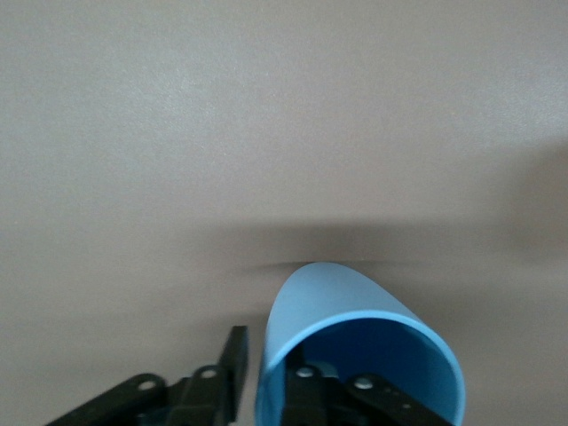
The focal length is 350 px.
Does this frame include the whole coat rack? no
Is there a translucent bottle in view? no
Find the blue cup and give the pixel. (338,307)
